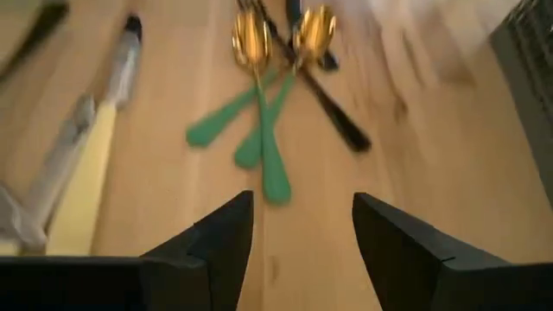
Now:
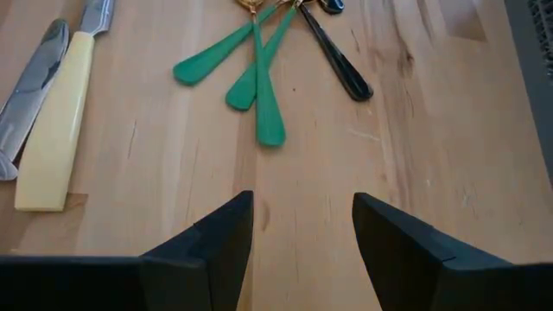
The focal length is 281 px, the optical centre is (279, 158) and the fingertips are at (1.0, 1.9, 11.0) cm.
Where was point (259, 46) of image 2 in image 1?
[263, 108]
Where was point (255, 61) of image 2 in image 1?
[260, 122]
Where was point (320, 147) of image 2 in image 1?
[324, 199]
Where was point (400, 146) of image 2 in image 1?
[401, 193]
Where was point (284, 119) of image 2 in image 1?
[289, 174]
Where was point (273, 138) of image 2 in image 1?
[279, 193]
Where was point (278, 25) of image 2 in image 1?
[281, 87]
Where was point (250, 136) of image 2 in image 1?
[257, 192]
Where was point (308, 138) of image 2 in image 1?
[313, 191]
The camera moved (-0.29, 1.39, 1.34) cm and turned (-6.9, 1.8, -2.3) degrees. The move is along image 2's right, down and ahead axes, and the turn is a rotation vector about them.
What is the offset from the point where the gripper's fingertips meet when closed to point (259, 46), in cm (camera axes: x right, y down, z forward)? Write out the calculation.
Match in image 1: (263, 108)
Lens distortion: small
With the camera's turn undone = (263, 108) rotated by (6.9, -1.8, 2.3) degrees = (256, 71)
Shift in y = 71 − 46 = 25 px
Pixels from centre = 71 − 158 = -87 px
Depth = (focal length × move down − pixels from centre × move ahead) / shift = (281 × 1.39 − (-87) × 1.34) / 25 = (390.59 − (-116.58)) / 25 = 507.17 / 25 = 20.3 cm
Right of the camera = (x − centre x) × depth / focal length = (259 − 279) × 20.3 / 281 = -1.4 cm
Down from the camera = (y − centre y) × depth / focal length = (46 − 158) × 20.3 / 281 = -8.1 cm
From the fingertips = (right, down, depth) − fingertips = (-1.4, -8.1, 20.3) − (1.0, 1.9, 11.0) = (-2.4, -10.0, 9.3) cm
Is that point where the fingertips would close? no
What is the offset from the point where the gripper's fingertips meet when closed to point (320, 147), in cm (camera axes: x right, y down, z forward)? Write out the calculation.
Match in image 1: (324, 199)
Lens distortion: small
With the camera's turn undone = (324, 199) rotated by (6.9, -1.8, 2.3) degrees = (314, 166)
Shift in y = 166 − 147 = 19 px
Pixels from centre = 166 − 158 = 8 px
Depth = (focal length × move down − pixels from centre × move ahead) / shift = (281 × 1.39 − 8 × 1.34) / 19 = (390.59 − 10.72) / 19 = 379.87 / 19 = 20.0 cm
Right of the camera = (x − centre x) × depth / focal length = (320 − 279) × 20.0 / 281 = 2.9 cm
Down from the camera = (y − centre y) × depth / focal length = (147 − 158) × 20.0 / 281 = -0.8 cm
From the fingertips = (right, down, depth) − fingertips = (2.9, -0.8, 20.0) − (1.0, 1.9, 11.0) = (1.9, -2.7, 9.0) cm
Is that point where the fingertips would close? no
